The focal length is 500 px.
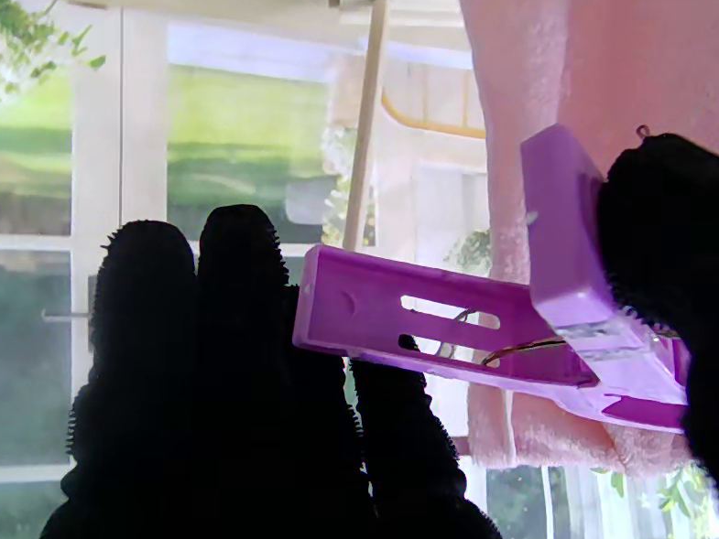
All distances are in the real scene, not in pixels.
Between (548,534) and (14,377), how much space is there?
0.589 m

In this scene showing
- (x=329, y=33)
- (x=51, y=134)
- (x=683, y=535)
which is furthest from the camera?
(x=683, y=535)

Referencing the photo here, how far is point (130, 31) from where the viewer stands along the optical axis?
19.00 inches

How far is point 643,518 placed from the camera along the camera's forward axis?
2.079 feet

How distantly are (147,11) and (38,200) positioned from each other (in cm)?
20.2

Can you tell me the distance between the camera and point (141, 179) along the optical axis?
1.586 feet

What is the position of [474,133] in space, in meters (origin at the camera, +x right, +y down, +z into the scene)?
(0.136, -0.160, 0.601)

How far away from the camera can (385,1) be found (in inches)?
15.67

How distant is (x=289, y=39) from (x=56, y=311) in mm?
353

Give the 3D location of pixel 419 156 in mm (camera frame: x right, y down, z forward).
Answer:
(67, -128, 574)

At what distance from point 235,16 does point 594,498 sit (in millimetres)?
666

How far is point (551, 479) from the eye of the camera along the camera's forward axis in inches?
22.93

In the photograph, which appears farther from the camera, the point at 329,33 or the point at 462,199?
the point at 462,199

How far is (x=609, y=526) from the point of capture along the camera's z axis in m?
0.609

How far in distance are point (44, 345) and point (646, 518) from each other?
0.732 meters

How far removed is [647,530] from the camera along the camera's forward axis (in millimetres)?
632

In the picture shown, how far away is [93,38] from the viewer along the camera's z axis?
1.551 ft

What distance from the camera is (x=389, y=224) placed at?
553 millimetres

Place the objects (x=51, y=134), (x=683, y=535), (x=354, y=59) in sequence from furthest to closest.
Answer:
(x=683, y=535) > (x=354, y=59) > (x=51, y=134)

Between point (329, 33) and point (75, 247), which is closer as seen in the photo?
point (75, 247)

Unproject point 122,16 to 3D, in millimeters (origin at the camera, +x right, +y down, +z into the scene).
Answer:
(-223, -238, 475)

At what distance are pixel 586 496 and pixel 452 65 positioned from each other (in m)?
0.541
